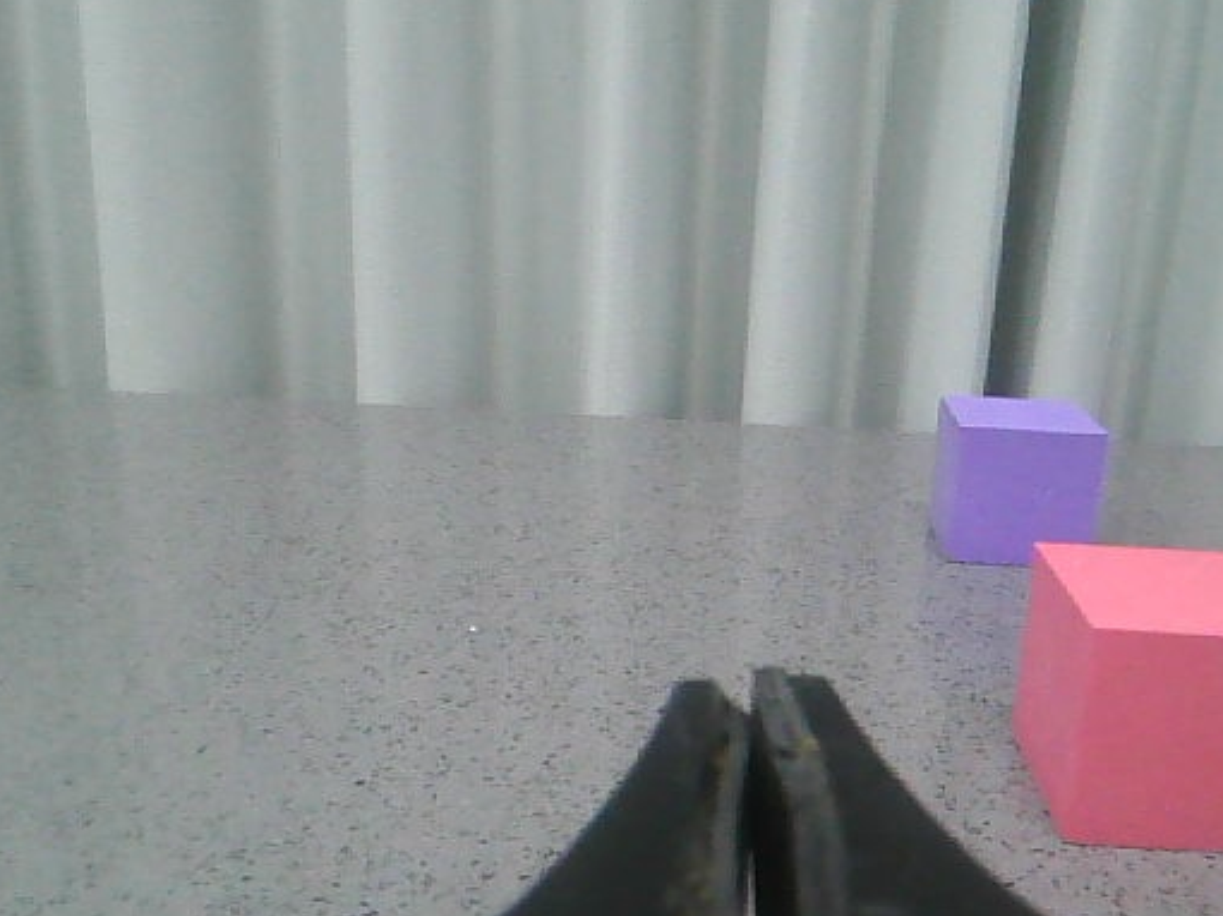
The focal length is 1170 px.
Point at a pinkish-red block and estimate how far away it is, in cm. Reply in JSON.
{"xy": [1178, 675], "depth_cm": 28.8}
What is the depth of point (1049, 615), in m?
0.32
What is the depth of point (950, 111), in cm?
67.7
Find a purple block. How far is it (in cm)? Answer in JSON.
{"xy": [1022, 459], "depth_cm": 48.5}
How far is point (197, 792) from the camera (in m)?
0.30
